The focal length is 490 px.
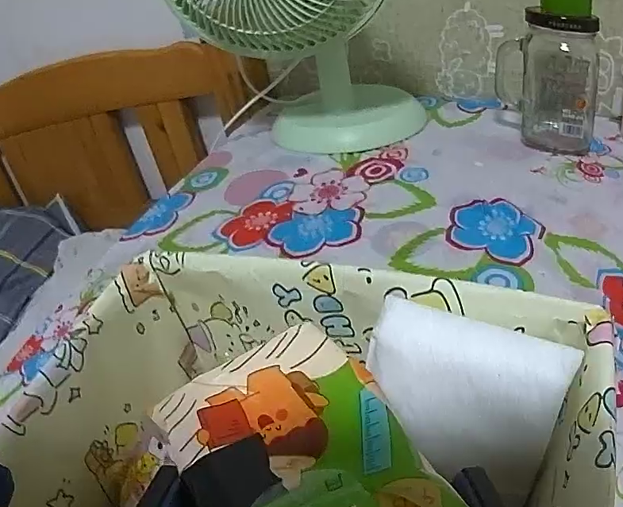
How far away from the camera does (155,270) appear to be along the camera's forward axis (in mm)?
212

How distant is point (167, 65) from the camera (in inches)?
26.65

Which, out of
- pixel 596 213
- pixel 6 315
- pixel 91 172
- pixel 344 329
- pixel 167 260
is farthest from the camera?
pixel 91 172

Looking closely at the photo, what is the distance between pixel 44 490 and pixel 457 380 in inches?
6.25

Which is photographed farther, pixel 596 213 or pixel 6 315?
pixel 6 315

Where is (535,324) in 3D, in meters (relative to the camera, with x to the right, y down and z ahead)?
(0.074, 0.021, 0.149)

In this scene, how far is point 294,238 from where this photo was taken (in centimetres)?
38.2

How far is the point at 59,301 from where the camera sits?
1.716ft

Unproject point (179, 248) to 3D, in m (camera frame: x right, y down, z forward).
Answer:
(-0.111, -0.007, 0.405)

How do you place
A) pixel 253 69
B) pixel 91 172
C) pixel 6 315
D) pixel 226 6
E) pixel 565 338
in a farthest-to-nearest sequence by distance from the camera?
1. pixel 91 172
2. pixel 6 315
3. pixel 253 69
4. pixel 226 6
5. pixel 565 338

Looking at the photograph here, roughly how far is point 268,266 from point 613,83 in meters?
0.54

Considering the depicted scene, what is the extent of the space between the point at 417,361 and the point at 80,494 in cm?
14.5

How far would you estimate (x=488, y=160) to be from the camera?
44.2 centimetres

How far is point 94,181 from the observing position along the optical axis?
0.90 meters

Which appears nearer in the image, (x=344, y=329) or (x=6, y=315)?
(x=344, y=329)

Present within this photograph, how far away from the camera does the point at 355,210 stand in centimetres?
40.3

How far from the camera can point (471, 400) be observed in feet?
0.48

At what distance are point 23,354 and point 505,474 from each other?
0.35 m

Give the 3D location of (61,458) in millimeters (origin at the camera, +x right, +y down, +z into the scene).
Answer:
(-100, 76, 162)

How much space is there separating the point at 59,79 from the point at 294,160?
0.55 m

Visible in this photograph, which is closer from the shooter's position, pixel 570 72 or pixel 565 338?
pixel 565 338

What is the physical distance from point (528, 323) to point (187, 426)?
4.40 inches

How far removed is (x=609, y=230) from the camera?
1.093 ft
